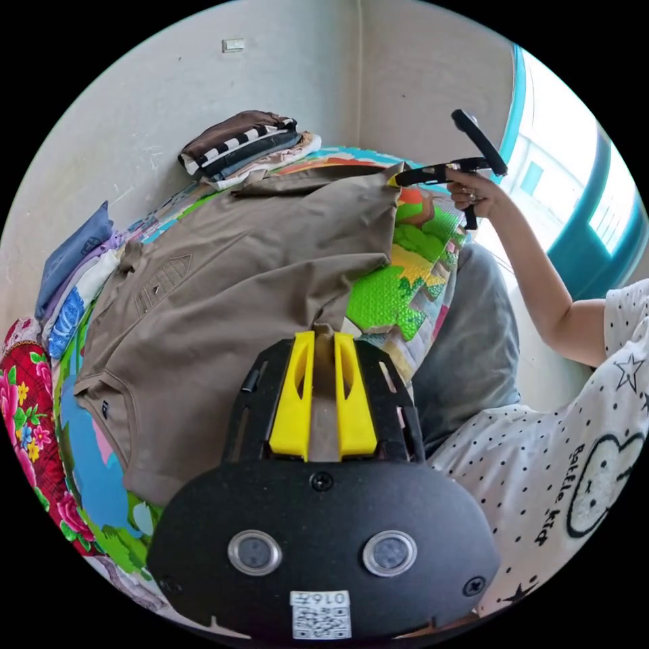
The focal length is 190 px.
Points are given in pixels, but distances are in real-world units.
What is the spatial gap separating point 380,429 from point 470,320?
42.1cm

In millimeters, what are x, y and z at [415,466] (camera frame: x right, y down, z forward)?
(28, 43, 47)

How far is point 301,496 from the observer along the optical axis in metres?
0.041

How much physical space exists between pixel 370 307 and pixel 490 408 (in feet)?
1.301

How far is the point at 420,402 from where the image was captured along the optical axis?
48.1 cm

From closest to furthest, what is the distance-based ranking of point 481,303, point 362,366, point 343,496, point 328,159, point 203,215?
point 343,496 → point 362,366 → point 481,303 → point 203,215 → point 328,159

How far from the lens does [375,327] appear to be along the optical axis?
0.236 metres

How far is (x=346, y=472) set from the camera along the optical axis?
0.047 m

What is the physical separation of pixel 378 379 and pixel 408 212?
418 mm

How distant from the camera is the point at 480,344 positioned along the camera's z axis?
0.345 m

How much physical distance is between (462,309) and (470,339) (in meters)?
0.069

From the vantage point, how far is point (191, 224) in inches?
15.43

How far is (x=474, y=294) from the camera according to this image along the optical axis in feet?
1.129

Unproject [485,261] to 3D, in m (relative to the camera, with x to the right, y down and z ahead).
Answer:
(0.358, -0.157, 0.329)

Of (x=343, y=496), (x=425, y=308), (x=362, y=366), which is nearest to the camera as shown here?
(x=343, y=496)

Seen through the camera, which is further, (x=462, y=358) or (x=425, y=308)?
(x=462, y=358)

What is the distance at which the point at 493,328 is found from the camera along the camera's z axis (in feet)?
1.066

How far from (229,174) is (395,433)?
0.839 m

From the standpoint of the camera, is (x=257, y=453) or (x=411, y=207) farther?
(x=411, y=207)

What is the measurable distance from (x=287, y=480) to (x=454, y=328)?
1.497 feet

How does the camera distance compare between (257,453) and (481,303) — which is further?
(481,303)

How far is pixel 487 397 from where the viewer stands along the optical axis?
0.332m

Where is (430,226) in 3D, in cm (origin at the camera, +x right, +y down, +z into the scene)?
(21.2, -21.4, 32.7)
